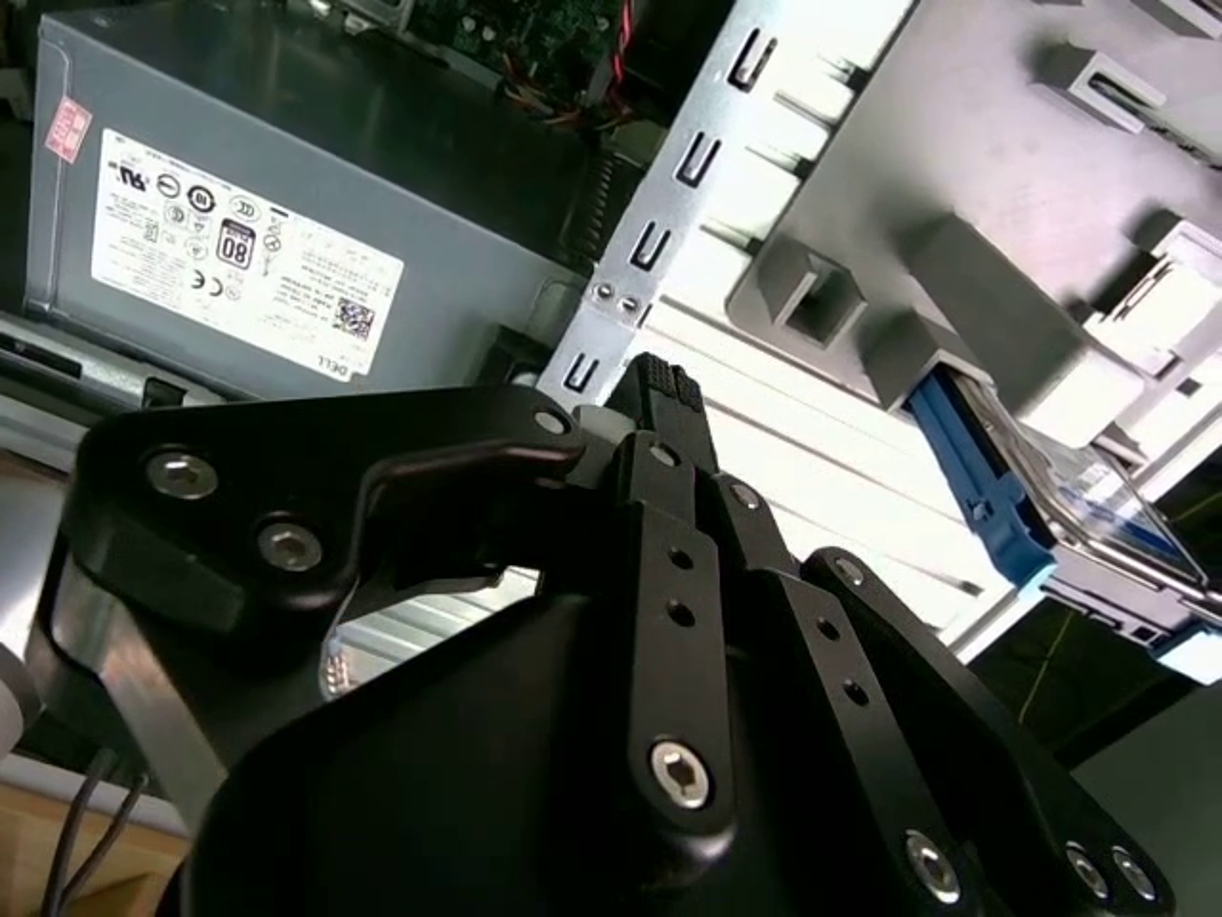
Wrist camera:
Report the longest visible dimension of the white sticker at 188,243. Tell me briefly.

About 7.7 cm.

